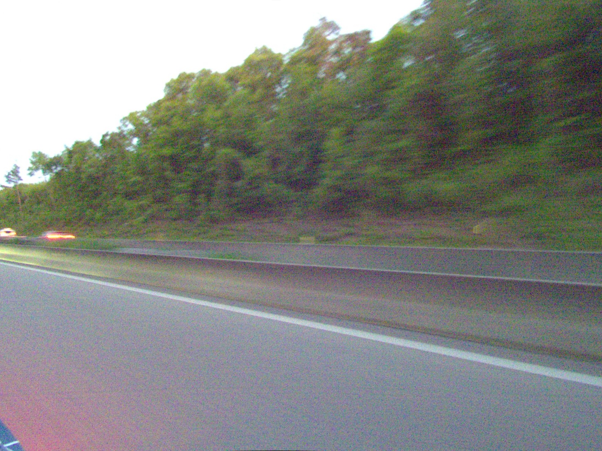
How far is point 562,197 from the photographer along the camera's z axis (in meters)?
27.2

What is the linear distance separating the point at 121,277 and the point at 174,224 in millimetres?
46299

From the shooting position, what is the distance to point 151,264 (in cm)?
1030

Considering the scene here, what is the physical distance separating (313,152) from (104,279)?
36.9 metres

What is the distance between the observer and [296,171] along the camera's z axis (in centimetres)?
4362

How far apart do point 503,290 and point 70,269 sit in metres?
14.1

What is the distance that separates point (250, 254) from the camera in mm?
10942

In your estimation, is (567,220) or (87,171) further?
(87,171)

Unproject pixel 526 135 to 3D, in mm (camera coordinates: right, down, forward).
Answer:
(18937, -7430, 32832)

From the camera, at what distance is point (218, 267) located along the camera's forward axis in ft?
27.8

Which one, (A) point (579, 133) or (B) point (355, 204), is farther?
(B) point (355, 204)

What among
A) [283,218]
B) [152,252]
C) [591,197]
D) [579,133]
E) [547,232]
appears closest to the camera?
[152,252]

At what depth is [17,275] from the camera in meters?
12.7

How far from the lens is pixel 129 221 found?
2506 inches

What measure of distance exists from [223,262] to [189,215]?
158ft

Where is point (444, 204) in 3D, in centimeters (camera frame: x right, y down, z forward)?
(1225, -176, 3292)

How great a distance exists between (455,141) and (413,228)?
38.4 ft

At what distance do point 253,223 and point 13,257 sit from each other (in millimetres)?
28277

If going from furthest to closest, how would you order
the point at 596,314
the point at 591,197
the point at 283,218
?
the point at 283,218 > the point at 591,197 > the point at 596,314

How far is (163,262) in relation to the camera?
9.89 m

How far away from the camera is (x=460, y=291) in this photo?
5.32m

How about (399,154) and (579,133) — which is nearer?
(579,133)

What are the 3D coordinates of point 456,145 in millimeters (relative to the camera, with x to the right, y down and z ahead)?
(15285, -7668, 38066)
